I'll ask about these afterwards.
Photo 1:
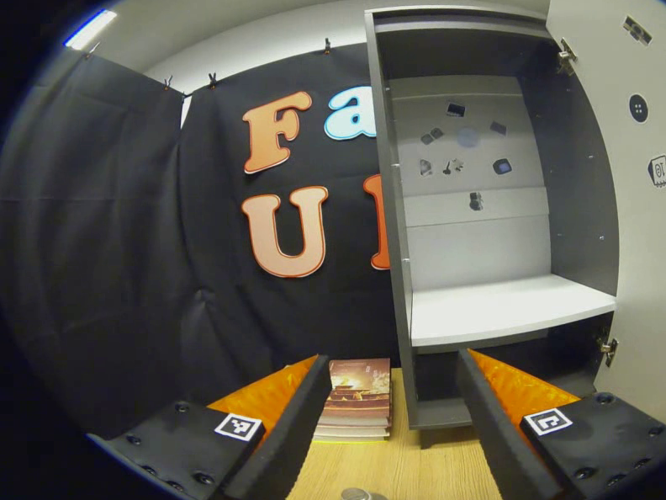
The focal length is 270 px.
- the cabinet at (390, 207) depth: 0.310 meters
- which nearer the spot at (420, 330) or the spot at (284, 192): the spot at (420, 330)
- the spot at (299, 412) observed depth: 0.095 meters
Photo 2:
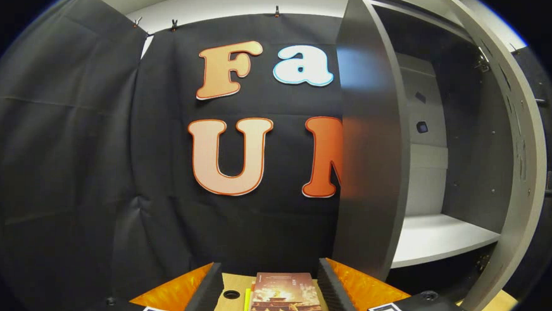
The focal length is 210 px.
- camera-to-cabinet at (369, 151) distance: 0.357 meters
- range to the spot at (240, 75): 0.736 meters
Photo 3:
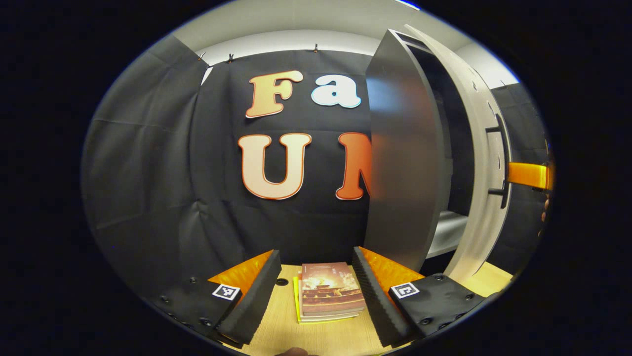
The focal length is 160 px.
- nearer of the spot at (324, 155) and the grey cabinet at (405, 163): the grey cabinet at (405, 163)
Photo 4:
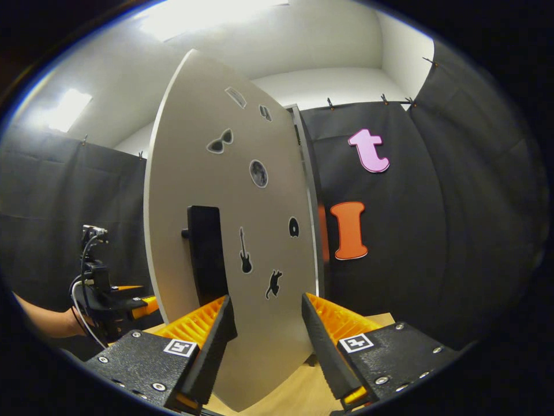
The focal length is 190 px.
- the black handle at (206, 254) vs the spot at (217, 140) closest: the black handle at (206, 254)
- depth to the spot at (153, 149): 0.122 meters
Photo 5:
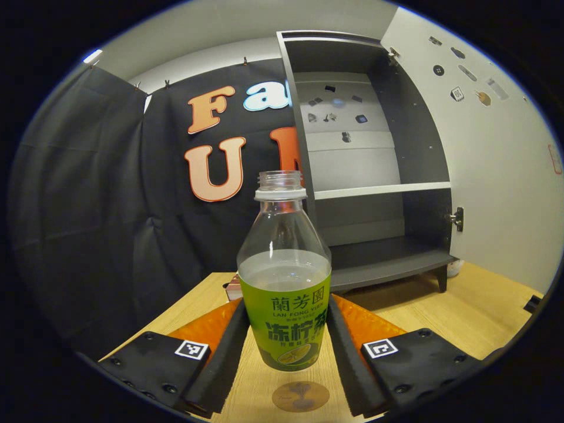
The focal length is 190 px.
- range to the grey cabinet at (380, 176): 0.579 meters
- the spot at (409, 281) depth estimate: 0.443 meters
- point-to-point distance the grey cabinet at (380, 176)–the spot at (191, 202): 0.814 meters
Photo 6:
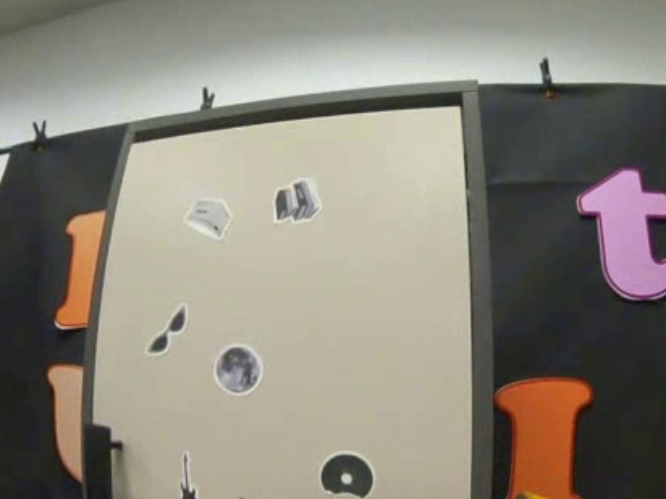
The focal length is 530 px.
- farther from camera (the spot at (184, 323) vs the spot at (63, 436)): the spot at (63, 436)
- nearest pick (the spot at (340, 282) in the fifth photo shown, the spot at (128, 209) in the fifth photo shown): the spot at (340, 282) in the fifth photo shown
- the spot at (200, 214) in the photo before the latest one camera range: 0.812 meters
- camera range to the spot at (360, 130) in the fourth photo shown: 0.810 meters
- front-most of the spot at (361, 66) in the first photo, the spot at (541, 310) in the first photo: the spot at (541, 310) in the first photo
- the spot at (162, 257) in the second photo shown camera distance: 0.660 meters
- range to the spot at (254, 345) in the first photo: 0.937 meters
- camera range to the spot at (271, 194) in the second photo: 0.665 meters
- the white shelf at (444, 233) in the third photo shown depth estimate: 0.276 meters
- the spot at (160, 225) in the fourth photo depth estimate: 0.120 meters
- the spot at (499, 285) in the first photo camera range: 0.492 meters
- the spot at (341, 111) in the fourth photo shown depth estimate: 0.860 meters
